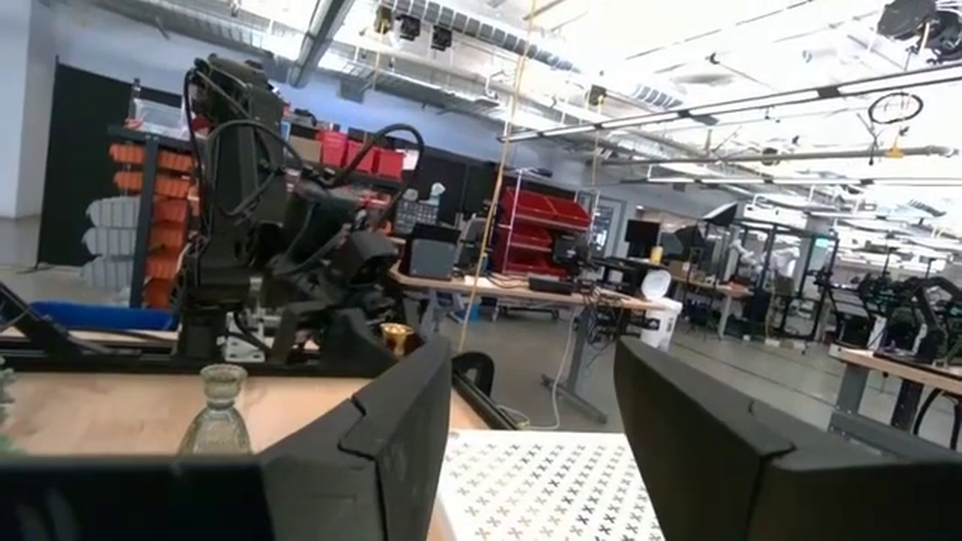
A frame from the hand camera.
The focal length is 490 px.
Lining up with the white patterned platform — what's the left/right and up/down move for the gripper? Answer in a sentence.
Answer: Centering the claw on the white patterned platform means moving it 1.8 cm right and 14.7 cm down.
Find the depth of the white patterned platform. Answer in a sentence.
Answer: In this image, the depth of the white patterned platform is roughly 26.7 cm.
